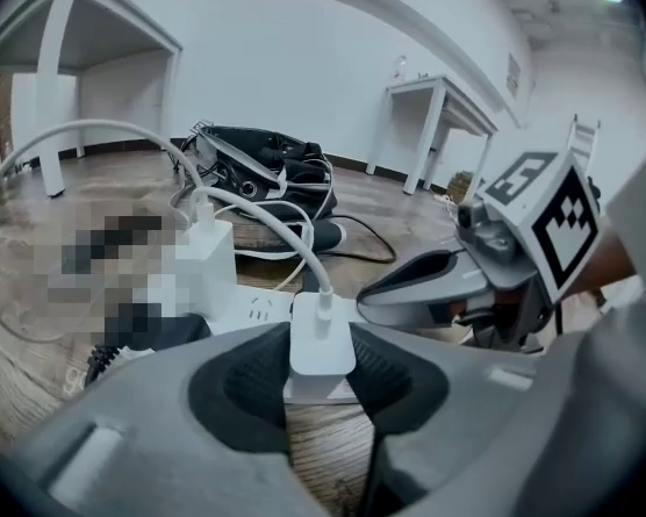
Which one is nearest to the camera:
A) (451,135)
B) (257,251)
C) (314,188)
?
(257,251)

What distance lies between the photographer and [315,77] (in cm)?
85.4

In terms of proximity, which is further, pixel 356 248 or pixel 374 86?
pixel 374 86

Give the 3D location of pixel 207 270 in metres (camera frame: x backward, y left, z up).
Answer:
(-0.093, 0.069, -0.008)

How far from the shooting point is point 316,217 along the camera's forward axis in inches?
11.48

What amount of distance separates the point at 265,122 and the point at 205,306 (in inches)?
53.53

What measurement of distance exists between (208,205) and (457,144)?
239.3 centimetres

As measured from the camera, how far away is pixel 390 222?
0.494 metres

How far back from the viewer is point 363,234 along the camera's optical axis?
1.246 ft

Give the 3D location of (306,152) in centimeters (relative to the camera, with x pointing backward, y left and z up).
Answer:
(-45.6, 4.8, 30.8)

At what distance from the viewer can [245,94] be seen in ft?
2.697

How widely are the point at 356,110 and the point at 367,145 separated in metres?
0.305

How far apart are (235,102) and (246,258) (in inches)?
51.35

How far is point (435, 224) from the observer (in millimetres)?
599

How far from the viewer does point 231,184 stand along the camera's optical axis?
12.03 inches

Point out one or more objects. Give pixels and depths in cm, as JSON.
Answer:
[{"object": "small white charger", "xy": [321, 342], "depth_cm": 8.5}, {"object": "taller white charger", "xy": [203, 263], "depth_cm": 8.9}]

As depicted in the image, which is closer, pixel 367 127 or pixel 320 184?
pixel 320 184

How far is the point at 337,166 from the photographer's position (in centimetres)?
133.0
